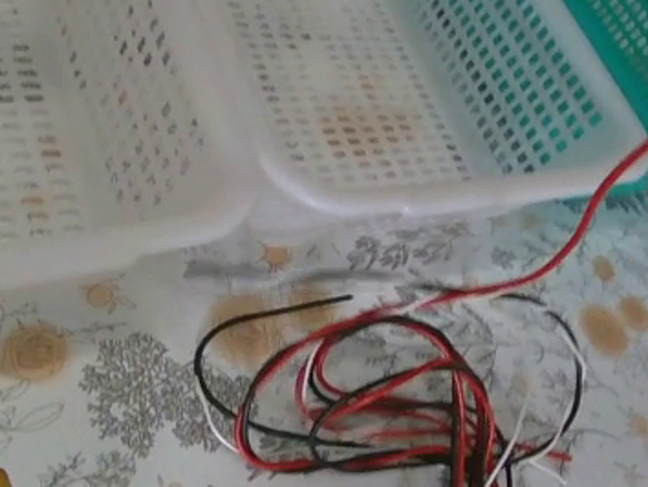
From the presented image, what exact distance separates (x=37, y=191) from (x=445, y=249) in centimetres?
25.3

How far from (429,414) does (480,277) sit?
11.3 centimetres

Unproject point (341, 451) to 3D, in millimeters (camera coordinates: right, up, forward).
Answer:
(9, -105, 363)

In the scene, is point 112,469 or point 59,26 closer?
point 112,469

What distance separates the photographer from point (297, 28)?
0.516 m

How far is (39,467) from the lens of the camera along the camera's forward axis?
0.302 m

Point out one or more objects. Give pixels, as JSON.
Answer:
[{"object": "cables", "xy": [414, 409]}]

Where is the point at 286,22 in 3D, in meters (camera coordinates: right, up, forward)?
(-0.027, 0.159, 0.513)

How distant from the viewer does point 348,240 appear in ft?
1.438

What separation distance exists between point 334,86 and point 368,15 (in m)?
0.098

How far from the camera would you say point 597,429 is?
0.443 m

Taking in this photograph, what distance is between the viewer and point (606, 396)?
46.2cm

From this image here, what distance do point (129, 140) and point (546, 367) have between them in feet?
0.947

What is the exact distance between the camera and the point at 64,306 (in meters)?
0.343

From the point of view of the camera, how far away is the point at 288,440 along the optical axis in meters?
0.355

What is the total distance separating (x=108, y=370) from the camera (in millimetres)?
336

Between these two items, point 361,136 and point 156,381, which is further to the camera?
point 361,136

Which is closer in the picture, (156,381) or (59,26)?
(156,381)
